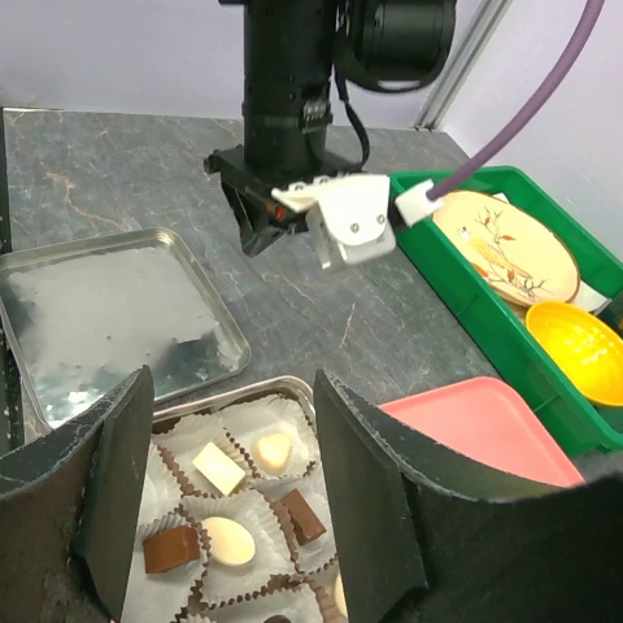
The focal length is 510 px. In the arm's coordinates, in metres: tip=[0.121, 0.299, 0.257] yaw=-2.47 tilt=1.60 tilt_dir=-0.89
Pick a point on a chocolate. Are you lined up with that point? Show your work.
Chocolate: at (171, 548)
Where the gripper would land if it went straight down: (147, 585)
Offset right in the image: about 0.010 m
Offset up in the image: about 0.016 m
Image right, in the arm's axes = (cos(yaw), sin(yaw)) = (cos(-2.47), sin(-2.47)) = (-0.783, -0.622)
Image up, in the arm's axes = (-sin(yaw), cos(yaw)) = (0.622, -0.783)
Move = offset right * image right + offset up * image up = 0.010 * (-0.783, -0.622) + 0.016 * (0.622, -0.783) = (0.002, -0.019) m
New position = tip + move = (0.121, 0.299) + (0.002, -0.019) = (0.123, 0.280) m
Distance to move = sqrt(0.002^2 + (-0.019)^2) = 0.019 m
Lined up (within 0.02 m)? 0.019 < 0.02, so yes
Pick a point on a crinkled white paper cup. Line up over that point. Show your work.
Crinkled white paper cup: at (258, 418)
Where the gripper would land if it went straight down: (147, 585)
Offset right in the image: about 0.073 m
Offset up in the image: about 0.121 m
Image right, in the arm's axes = (cos(yaw), sin(yaw)) = (cos(-2.47), sin(-2.47)) = (-0.783, -0.622)
Image up, in the arm's axes = (-sin(yaw), cos(yaw)) = (0.622, -0.783)
Move = offset right * image right + offset up * image up = 0.073 * (-0.783, -0.622) + 0.121 * (0.622, -0.783) = (0.018, -0.140) m
New position = tip + move = (0.121, 0.299) + (0.018, -0.140) = (0.139, 0.159) m
Distance to move = sqrt(0.018^2 + (-0.140)^2) = 0.141 m
Lined up to begin with (within 0.02 m)? 0.141 >= 0.02, so no
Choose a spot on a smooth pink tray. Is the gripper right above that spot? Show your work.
Smooth pink tray: at (480, 418)
Where the gripper would land if it went straight down: (147, 585)
Offset right in the image: about 0.296 m
Offset up in the image: about 0.159 m
Image right, in the arm's axes = (cos(yaw), sin(yaw)) = (cos(-2.47), sin(-2.47)) = (-0.783, -0.622)
Image up, in the arm's axes = (-sin(yaw), cos(yaw)) = (0.622, -0.783)
Move = offset right * image right + offset up * image up = 0.296 * (-0.783, -0.622) + 0.159 * (0.622, -0.783) = (-0.133, -0.309) m
New position = tip + move = (0.121, 0.299) + (-0.133, -0.309) = (-0.012, -0.010) m
Distance to move = sqrt((-0.133)^2 + (-0.309)^2) = 0.336 m
Lined up (within 0.02 m)? 0.336 >= 0.02, so no
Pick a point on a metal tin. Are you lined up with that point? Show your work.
Metal tin: at (103, 308)
Where the gripper would land if it went straight down: (147, 585)
Offset right in the image: about -0.065 m
Offset up in the image: about 0.224 m
Image right, in the arm's axes = (cos(yaw), sin(yaw)) = (cos(-2.47), sin(-2.47)) = (-0.783, -0.622)
Image up, in the arm's axes = (-sin(yaw), cos(yaw)) = (0.622, -0.783)
Move = offset right * image right + offset up * image up = -0.065 * (-0.783, -0.622) + 0.224 * (0.622, -0.783) = (0.190, -0.135) m
New position = tip + move = (0.121, 0.299) + (0.190, -0.135) = (0.311, 0.164) m
Distance to move = sqrt(0.190^2 + (-0.135)^2) = 0.233 m
Lined up (within 0.02 m)? 0.233 >= 0.02, so no
